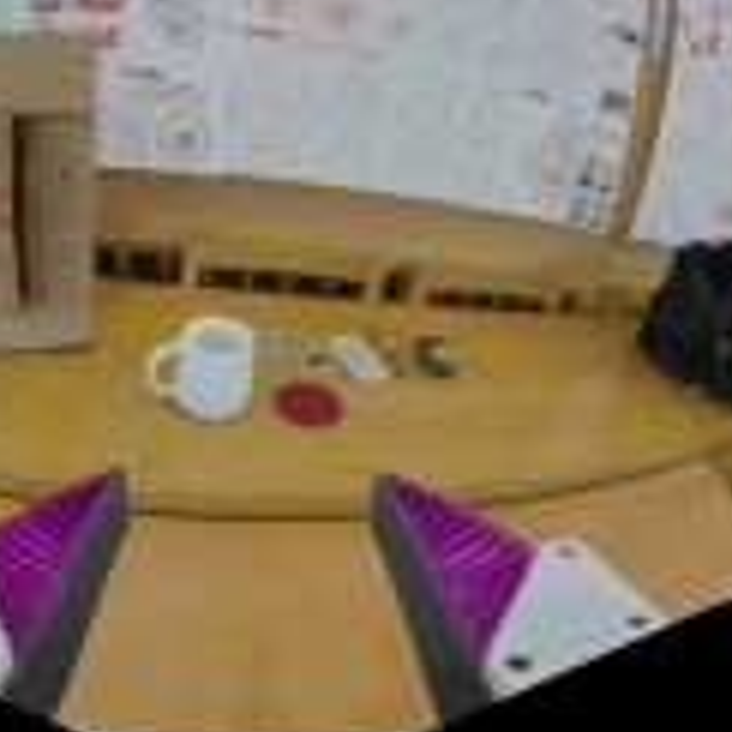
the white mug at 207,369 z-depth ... 21.3 inches
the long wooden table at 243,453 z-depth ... 22.2 inches
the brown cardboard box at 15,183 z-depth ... 22.3 inches
